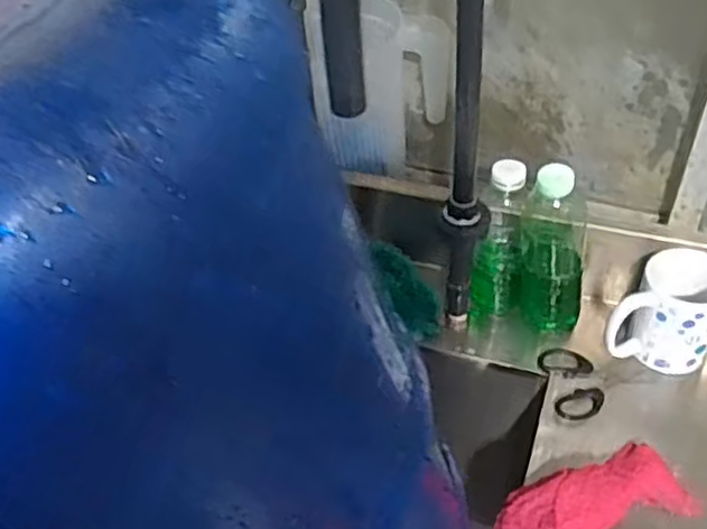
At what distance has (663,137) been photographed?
778 mm

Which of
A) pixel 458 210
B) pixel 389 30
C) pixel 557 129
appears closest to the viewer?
pixel 458 210

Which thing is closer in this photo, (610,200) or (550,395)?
(550,395)

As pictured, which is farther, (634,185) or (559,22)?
(634,185)

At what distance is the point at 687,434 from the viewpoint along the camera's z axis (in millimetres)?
722

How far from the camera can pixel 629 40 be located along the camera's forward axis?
729 millimetres

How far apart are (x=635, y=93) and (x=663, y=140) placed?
6.2 cm

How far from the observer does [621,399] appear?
0.70 meters

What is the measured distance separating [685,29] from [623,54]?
0.06 m

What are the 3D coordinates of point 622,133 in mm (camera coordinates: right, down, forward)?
(295, -143, 798)

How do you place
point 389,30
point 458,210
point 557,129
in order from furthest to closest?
1. point 557,129
2. point 389,30
3. point 458,210

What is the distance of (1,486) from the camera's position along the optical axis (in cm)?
29.8

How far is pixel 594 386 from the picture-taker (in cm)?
70.2

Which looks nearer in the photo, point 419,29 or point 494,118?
point 419,29

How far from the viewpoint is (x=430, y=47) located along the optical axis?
0.78 meters

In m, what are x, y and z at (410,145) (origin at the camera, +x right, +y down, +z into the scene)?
(0.070, -0.146, 0.901)

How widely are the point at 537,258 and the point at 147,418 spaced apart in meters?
0.47

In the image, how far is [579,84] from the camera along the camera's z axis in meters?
0.78

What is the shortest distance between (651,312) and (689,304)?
0.03m

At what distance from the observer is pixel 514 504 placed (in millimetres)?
601

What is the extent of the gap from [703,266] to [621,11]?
259 mm

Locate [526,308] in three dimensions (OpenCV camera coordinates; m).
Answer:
(0.184, 0.047, 0.770)

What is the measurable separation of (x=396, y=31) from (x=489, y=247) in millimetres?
237
